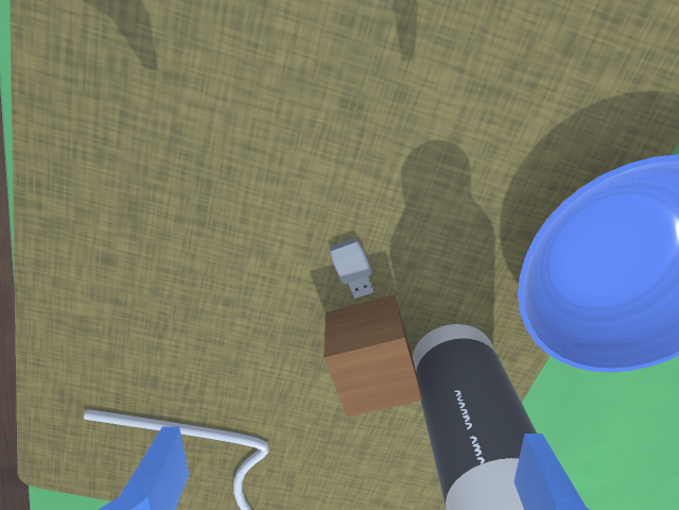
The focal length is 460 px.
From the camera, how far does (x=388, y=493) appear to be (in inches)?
13.78

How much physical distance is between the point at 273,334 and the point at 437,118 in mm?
160

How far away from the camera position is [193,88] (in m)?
0.22

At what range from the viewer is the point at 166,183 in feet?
0.80

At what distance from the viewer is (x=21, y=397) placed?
1.007 feet

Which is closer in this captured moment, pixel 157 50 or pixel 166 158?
pixel 157 50

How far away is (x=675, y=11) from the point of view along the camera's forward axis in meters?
0.21

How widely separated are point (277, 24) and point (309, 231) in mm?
104

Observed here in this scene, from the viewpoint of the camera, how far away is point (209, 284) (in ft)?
0.89

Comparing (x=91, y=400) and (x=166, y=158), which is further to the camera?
(x=91, y=400)

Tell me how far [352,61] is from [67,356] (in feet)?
0.82

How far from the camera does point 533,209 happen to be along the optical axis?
0.826 feet

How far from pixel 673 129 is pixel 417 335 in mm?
176

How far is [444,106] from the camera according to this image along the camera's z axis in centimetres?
22.8

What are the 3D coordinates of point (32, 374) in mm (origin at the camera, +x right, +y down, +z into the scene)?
(-201, 78, 299)

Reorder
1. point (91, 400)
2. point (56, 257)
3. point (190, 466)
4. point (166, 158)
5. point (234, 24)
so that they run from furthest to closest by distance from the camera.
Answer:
1. point (190, 466)
2. point (91, 400)
3. point (56, 257)
4. point (166, 158)
5. point (234, 24)

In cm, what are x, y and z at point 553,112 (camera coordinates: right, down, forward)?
(10.8, -7.2, 22.9)
